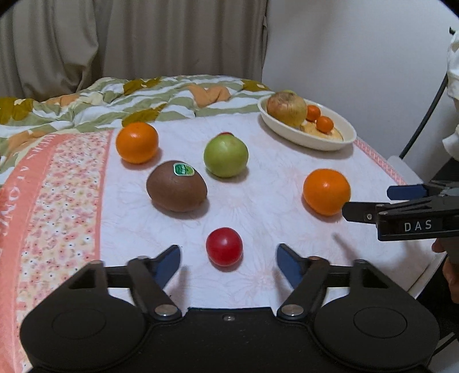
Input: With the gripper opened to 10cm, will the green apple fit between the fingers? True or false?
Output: true
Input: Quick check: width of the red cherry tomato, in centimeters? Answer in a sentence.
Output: The estimated width of the red cherry tomato is 3.0cm.
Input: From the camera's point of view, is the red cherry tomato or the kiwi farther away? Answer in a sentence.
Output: Looking at the kiwi and the red cherry tomato, the one further back is the kiwi.
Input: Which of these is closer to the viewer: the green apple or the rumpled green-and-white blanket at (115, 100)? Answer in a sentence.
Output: Weighing the green apple against the rumpled green-and-white blanket for camera distance, the nearer is the green apple.
